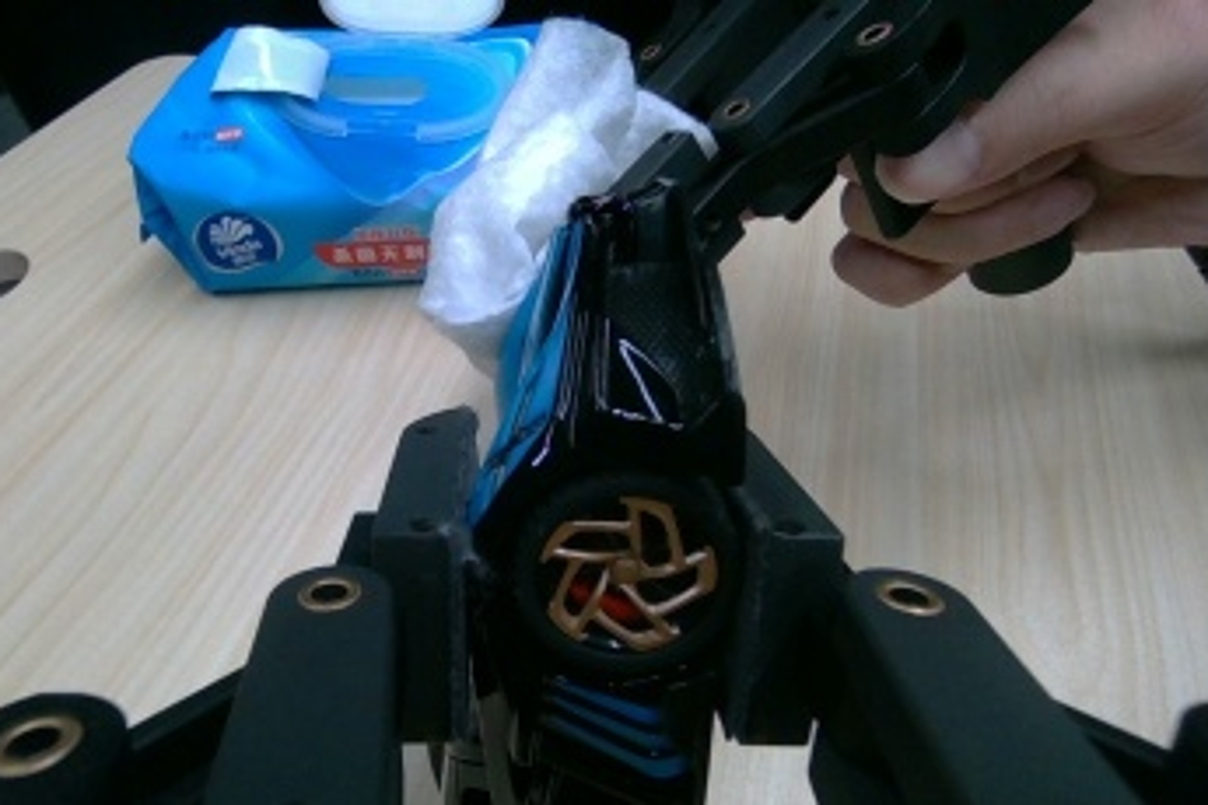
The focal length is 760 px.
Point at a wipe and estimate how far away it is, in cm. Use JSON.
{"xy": [544, 173], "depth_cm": 12.2}
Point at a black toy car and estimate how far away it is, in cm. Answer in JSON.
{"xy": [628, 509], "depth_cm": 7.8}
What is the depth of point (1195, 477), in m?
0.233
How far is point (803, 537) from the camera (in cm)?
7.2
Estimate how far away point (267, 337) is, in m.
0.311
